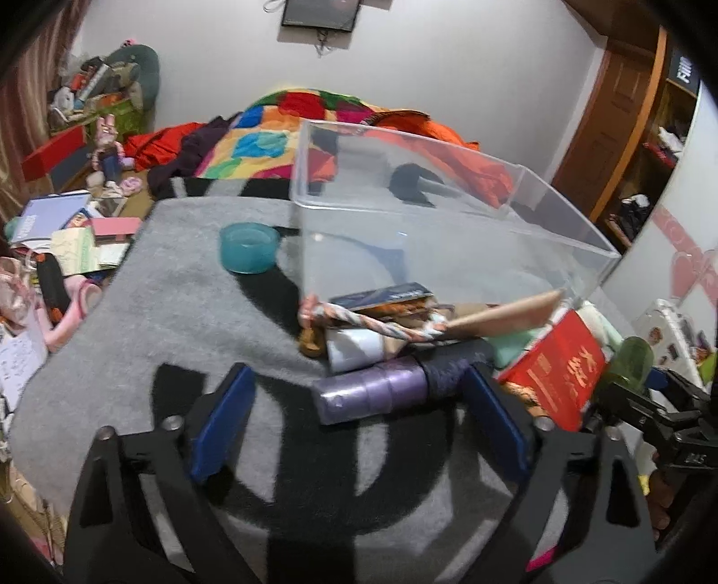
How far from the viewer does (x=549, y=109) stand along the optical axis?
143.1 cm

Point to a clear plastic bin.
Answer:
[449,233]

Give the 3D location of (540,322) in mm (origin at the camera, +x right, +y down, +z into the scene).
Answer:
(110, 20, 140)

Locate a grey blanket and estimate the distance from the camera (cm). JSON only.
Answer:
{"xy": [180, 323], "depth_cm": 12.8}

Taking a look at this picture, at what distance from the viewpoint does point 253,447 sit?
94 mm

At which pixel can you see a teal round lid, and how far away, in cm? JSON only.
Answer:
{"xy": [247, 246], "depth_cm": 15.5}

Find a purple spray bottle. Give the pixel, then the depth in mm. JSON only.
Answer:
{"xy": [381, 395], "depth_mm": 105}

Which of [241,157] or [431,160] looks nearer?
[431,160]

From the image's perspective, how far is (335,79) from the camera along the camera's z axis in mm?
1291

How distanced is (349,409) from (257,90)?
1.80m

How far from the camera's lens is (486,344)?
0.12 metres

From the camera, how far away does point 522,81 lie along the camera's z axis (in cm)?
128.2

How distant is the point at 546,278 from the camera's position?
168 mm

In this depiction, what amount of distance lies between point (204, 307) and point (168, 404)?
60 millimetres

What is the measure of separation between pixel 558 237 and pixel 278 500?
20.3 cm

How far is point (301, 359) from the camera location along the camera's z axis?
130 millimetres

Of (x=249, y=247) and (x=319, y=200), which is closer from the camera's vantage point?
(x=319, y=200)

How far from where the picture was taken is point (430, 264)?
14.3 cm

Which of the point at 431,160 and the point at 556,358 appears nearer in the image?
the point at 556,358

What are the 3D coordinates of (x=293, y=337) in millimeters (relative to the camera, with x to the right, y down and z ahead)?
(-34, 24, 138)

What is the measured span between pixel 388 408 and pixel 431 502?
0.05 metres
